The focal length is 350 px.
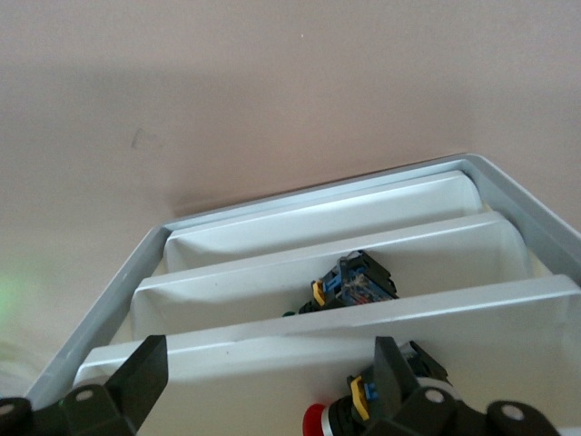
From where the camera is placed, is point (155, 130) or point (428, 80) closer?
point (428, 80)

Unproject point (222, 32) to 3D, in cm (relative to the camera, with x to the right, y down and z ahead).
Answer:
(-5.0, -13.4, 24.7)

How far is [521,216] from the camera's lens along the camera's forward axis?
20.1 centimetres

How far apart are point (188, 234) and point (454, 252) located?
0.211 m

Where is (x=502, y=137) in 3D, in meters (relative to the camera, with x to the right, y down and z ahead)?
(0.161, -0.065, 0.270)

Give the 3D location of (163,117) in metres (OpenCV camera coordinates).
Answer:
(-0.104, -0.084, 0.281)

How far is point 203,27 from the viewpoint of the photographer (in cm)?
24.6

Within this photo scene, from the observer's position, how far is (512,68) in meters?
0.244

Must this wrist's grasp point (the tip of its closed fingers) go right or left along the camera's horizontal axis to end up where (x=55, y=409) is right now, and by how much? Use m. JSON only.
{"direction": "left", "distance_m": 0.059}

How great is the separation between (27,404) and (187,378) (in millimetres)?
102

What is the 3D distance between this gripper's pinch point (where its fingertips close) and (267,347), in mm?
12

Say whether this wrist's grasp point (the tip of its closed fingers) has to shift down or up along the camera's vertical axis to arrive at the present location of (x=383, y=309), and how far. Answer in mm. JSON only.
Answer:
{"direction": "up", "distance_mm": 20}

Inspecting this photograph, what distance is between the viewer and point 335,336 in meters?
0.172

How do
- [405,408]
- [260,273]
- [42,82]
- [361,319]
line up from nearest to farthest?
1. [405,408]
2. [361,319]
3. [260,273]
4. [42,82]

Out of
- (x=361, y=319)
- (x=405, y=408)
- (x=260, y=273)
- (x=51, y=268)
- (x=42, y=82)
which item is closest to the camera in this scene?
(x=405, y=408)

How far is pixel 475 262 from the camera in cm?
22.3

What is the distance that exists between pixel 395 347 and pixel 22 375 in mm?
570

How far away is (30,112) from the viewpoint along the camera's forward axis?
288mm

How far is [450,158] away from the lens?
0.906ft

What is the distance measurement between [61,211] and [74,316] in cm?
15.0

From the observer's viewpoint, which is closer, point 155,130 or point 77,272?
point 155,130

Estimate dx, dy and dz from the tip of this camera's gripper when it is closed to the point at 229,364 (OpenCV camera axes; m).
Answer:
(-0.024, 0.014, 0.022)

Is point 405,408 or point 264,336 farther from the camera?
point 264,336

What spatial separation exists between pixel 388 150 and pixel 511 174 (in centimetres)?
10.3

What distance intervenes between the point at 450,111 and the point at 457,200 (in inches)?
2.65

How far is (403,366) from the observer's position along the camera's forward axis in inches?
4.80

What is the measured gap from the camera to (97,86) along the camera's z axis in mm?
273
